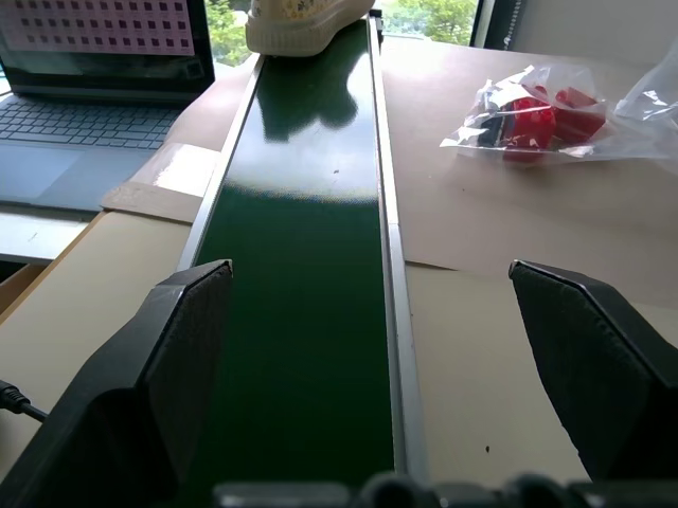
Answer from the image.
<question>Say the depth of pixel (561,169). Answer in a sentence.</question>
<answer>Along the camera's viewing axis, pixel (561,169) is 33 centimetres out.</answer>
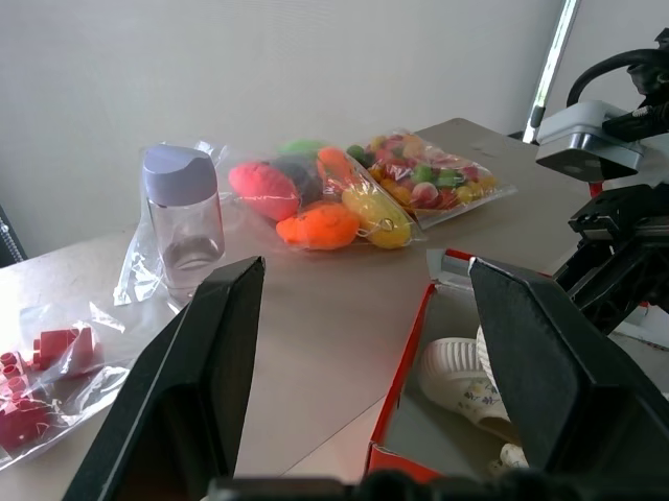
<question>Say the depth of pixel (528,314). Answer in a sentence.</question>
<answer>Along the camera's viewing axis, pixel (528,314) is 7 centimetres out.</answer>
